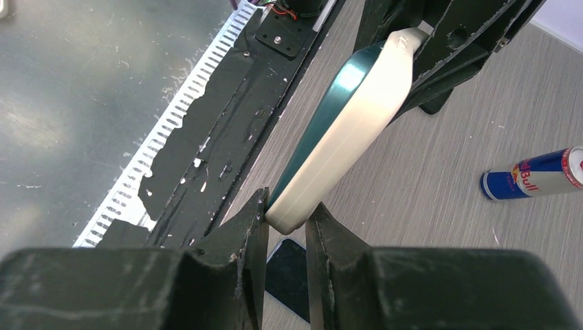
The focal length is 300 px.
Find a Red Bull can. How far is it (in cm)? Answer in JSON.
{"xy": [547, 174], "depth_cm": 35.9}
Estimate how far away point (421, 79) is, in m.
0.156
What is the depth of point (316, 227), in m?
0.100
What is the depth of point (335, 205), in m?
0.415
